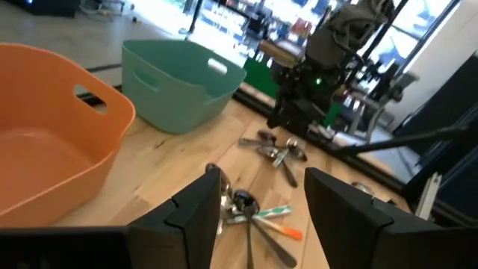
The off-center distance of the teal bin at (178, 98) from the gripper centerline is twelve centimetres to the left.
The remaining forward travel before the fingers are even with the orange bin at (60, 137) is twenty-two centimetres.
The off-center distance of the orange bin at (60, 137) from the gripper centerline is twenty-seven centimetres to the left.
Looking down the gripper's axis, the fingertips are behind the teal bin at (178, 98) by thirty-two centimetres.
